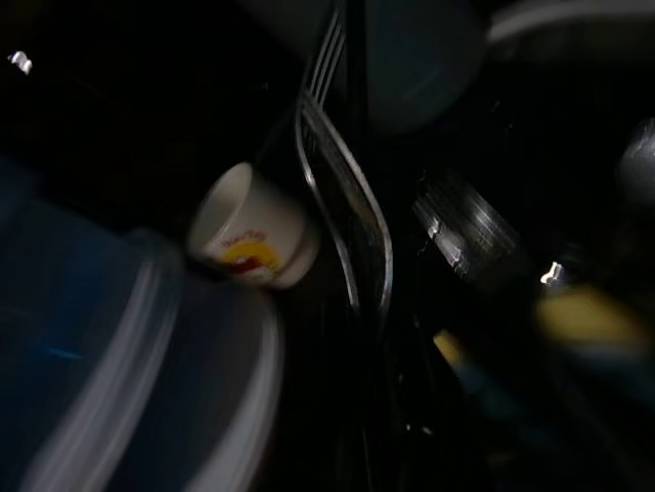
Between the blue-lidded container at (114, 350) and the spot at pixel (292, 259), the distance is 5.3 inches.
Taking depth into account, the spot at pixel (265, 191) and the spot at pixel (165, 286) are 3.9 inches apart.
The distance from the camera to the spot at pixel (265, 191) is 11.7 inches.
